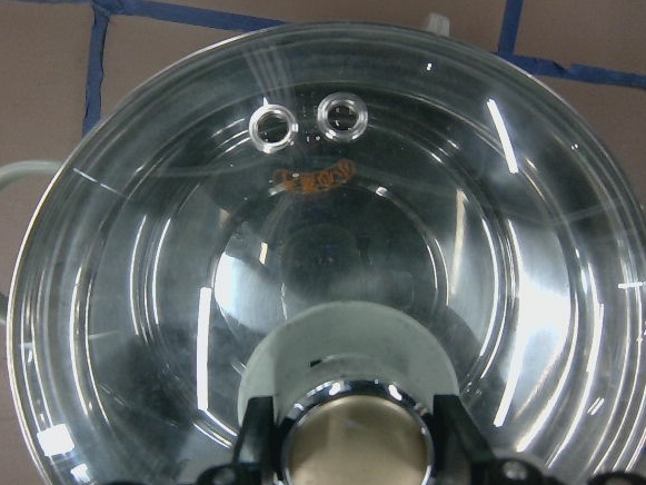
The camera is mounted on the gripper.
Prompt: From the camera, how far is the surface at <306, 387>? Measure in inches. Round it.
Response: 5

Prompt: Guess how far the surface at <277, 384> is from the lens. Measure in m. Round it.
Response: 0.15

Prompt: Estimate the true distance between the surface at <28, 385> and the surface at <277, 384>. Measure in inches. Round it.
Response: 4

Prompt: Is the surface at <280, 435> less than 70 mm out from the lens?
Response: No

